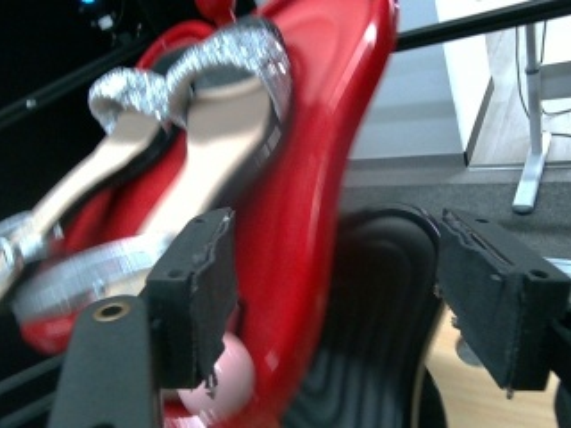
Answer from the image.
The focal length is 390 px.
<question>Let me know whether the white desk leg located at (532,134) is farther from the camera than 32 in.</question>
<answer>yep</answer>
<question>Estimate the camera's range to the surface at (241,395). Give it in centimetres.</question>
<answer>Around 17.3 cm.</answer>
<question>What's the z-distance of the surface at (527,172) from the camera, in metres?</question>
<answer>Somewhere near 1.521 m.</answer>
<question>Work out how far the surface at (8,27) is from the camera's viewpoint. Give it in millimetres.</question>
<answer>I'd estimate 1206 mm.</answer>
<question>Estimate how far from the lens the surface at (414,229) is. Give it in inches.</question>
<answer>The depth is 20.6 in.</answer>
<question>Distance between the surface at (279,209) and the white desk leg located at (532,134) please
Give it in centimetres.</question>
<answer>The distance is about 169.7 cm.</answer>
